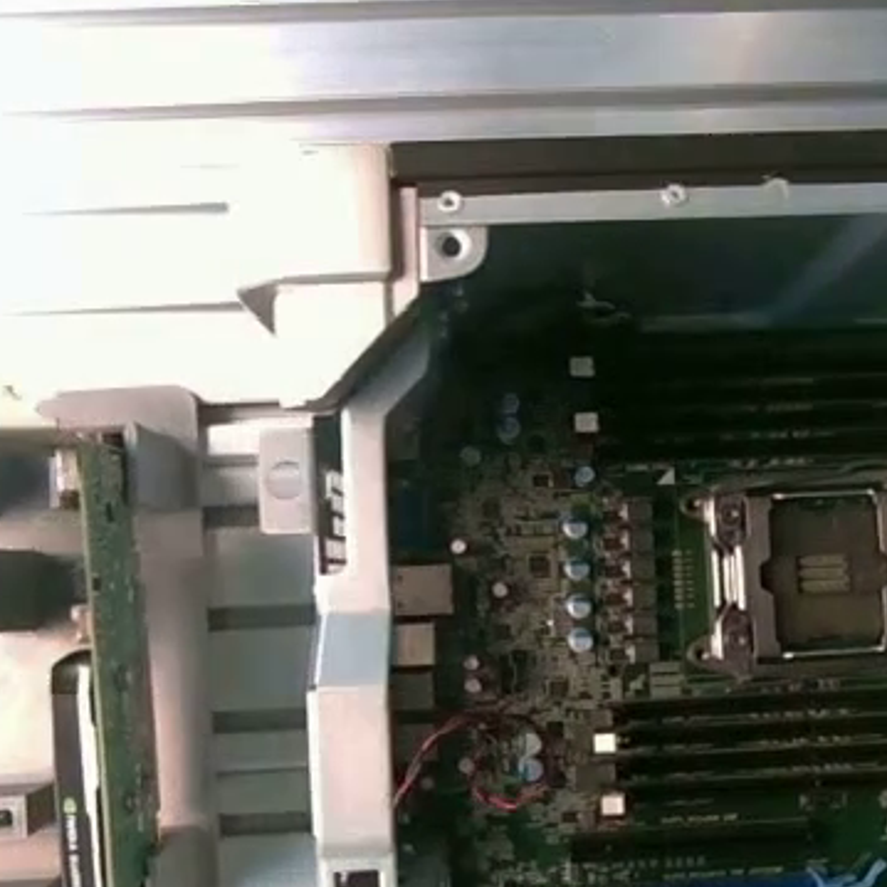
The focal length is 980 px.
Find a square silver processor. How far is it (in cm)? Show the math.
Pixel: (821, 559)
Edge pixels: (809, 475), (819, 672)
Apparent size = √((819 − 809)² + (672 − 475)²) = 197 px
Physical size ≈ 7.3 cm
Depth = focal length × physical size / apparent size = 980 × 7.3 / 197 = 36.3 cm
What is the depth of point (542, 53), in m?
0.388
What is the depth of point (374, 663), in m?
0.214
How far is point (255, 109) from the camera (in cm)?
38.5
